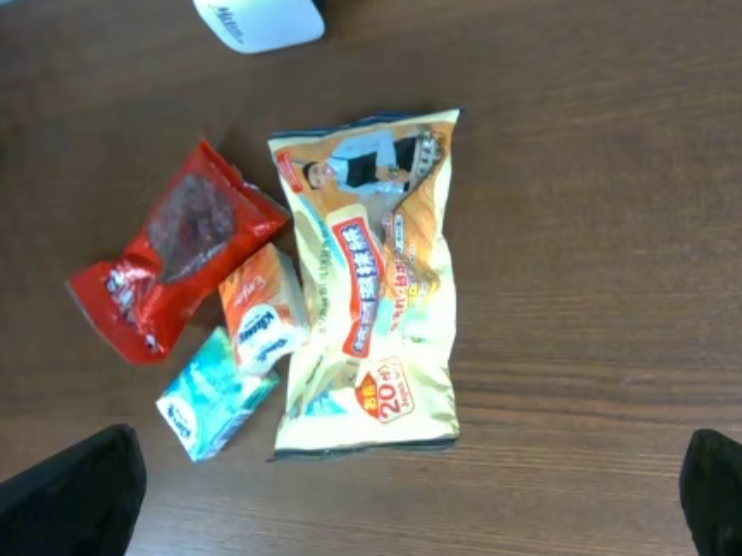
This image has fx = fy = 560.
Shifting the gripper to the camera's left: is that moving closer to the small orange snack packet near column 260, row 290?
yes
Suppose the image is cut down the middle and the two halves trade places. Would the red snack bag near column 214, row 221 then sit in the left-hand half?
no
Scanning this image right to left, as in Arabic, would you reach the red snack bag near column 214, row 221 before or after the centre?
after
